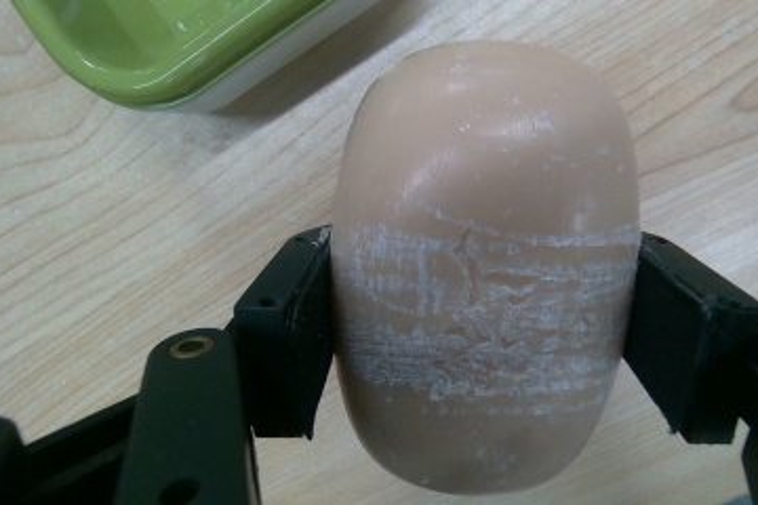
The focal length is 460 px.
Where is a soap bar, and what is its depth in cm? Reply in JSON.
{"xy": [485, 236], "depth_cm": 6.4}
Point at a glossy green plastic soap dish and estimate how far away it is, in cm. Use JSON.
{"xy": [156, 32], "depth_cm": 12.2}
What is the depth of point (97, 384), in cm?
16.0
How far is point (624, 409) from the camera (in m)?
0.154
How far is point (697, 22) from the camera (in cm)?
12.4
